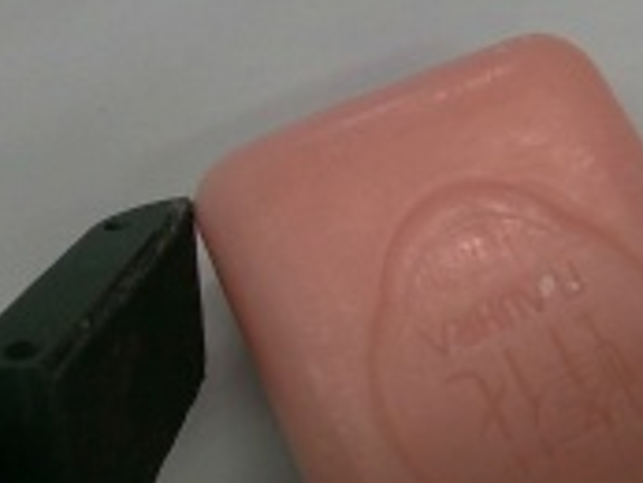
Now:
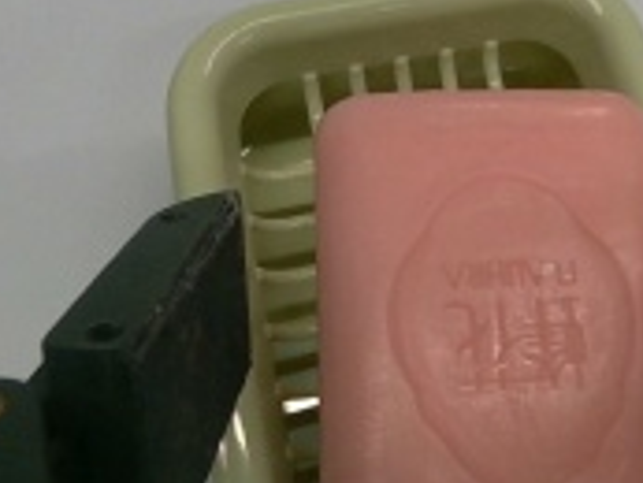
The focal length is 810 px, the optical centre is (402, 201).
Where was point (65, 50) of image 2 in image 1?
out of view
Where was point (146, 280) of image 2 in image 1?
on the gripper
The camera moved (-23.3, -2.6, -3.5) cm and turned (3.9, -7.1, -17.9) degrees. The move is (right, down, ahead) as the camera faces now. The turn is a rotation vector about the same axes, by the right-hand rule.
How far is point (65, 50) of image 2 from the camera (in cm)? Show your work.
Match in image 1: out of view, so can't triangulate
Depth: about 17.4 cm
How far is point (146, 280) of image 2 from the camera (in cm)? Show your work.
Match in image 1: it moves with the camera, so can't triangulate
Depth: about 7.7 cm
